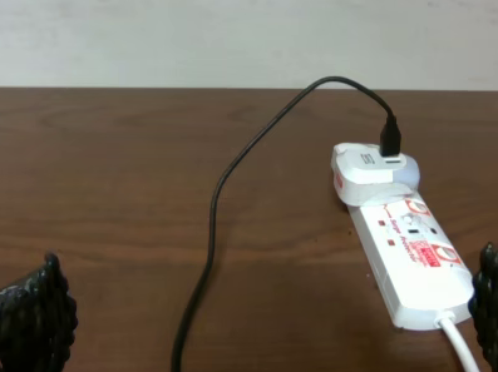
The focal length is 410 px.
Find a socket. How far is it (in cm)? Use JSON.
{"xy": [405, 246], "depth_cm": 31.1}
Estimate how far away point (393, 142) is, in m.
0.350
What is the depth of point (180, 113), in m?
0.547
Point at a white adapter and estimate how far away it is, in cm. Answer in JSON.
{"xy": [369, 168], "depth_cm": 34.4}
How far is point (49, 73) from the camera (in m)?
0.594
